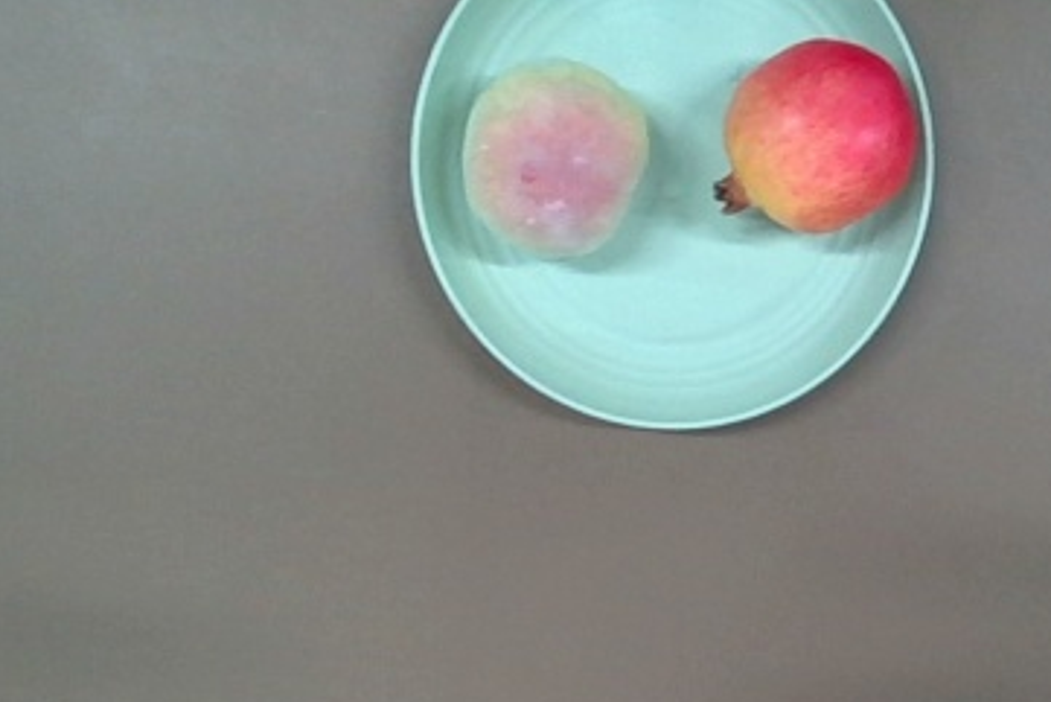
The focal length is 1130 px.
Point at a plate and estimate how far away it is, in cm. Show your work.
Pixel: (706, 318)
Edge pixels: (437, 41), (906, 275)
Span in the image = √((906 - 437)² + (275 - 41)²) = 524 px
True span ≈ 22.8 cm
Depth = focal length × true span / span in the image = 1130 × 22.8 / 524 = 49.2 cm
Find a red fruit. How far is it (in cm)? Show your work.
Pixel: (822, 117)
Edge pixels: (725, 120), (915, 152)
Span in the image = √((915 - 725)² + (152 - 120)²) = 193 px
True span ≈ 7.8 cm
Depth = focal length × true span / span in the image = 1130 × 7.8 / 193 = 45.7 cm
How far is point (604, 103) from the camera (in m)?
0.451
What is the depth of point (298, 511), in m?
0.542
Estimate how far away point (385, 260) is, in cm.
51.6
